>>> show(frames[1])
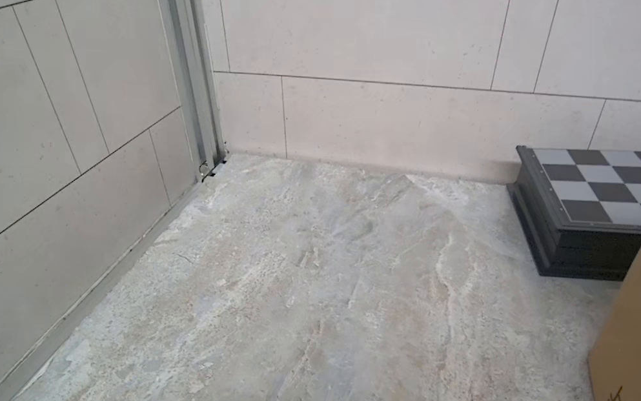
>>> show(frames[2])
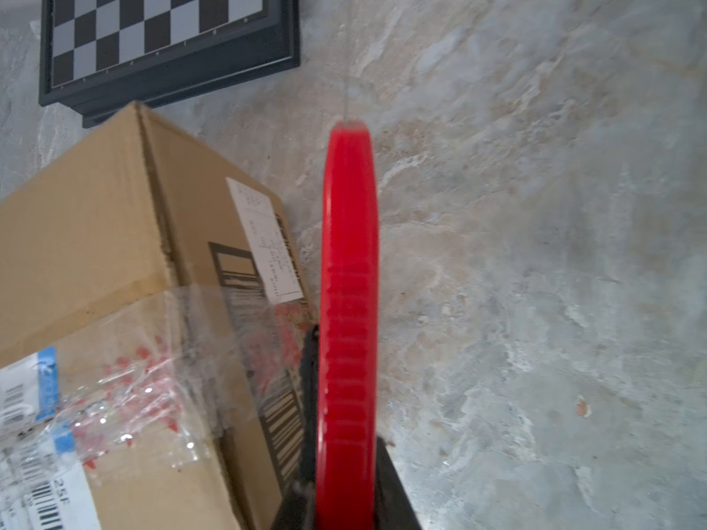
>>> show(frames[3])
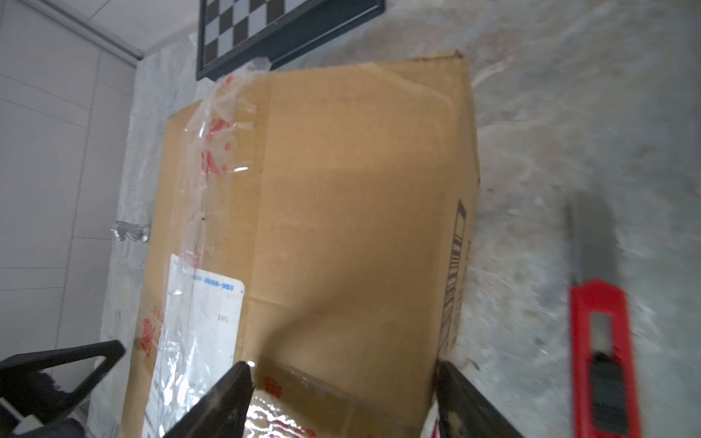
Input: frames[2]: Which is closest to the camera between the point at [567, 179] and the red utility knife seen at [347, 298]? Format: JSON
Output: {"estimate": "red utility knife seen at [347, 298]"}
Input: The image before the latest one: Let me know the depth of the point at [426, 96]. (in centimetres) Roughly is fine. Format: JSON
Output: {"estimate_cm": 23}
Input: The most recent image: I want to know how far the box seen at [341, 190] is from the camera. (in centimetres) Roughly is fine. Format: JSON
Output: {"estimate_cm": 9}
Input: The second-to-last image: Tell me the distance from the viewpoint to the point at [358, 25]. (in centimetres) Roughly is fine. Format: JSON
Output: {"estimate_cm": 25}
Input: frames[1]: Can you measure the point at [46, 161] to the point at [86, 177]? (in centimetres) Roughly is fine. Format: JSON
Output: {"estimate_cm": 4}
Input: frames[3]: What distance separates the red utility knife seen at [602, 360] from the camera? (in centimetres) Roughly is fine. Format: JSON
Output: {"estimate_cm": 14}
